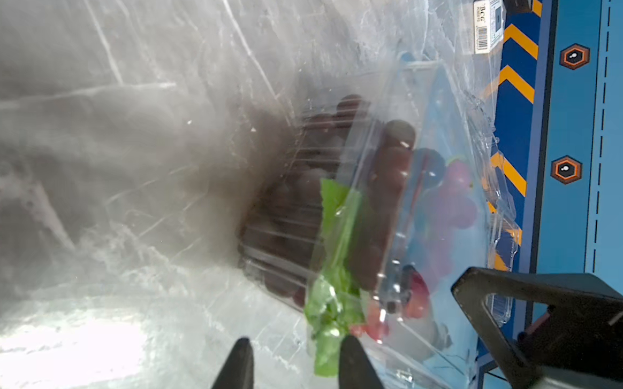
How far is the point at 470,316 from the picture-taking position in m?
0.175

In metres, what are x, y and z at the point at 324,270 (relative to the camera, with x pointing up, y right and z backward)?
(-0.023, 0.004, -0.125)

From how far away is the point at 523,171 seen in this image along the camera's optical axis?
2.161 feet

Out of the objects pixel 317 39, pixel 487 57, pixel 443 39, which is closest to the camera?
pixel 317 39

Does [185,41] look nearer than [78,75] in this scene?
No

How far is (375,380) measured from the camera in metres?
0.083

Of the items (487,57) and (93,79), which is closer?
(93,79)

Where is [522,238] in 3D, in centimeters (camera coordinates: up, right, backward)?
(-6.7, 36.3, -64.7)

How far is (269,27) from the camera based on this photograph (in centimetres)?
16.5

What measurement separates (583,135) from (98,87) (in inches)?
28.91

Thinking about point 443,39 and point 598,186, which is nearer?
point 443,39

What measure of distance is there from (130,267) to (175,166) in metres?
0.037

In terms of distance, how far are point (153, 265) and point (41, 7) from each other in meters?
0.086

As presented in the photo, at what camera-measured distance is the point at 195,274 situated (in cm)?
15.0

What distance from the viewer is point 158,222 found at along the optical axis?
133 mm

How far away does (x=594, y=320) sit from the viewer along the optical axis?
0.177m

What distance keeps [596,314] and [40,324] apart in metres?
0.220

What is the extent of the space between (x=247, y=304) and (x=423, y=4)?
0.287 metres

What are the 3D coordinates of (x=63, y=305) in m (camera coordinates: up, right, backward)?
(-0.031, -0.076, -0.111)

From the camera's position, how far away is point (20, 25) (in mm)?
90

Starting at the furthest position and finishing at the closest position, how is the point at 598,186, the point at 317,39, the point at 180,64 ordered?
1. the point at 598,186
2. the point at 317,39
3. the point at 180,64

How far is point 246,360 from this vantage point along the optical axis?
0.087 m

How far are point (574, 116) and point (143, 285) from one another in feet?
2.394
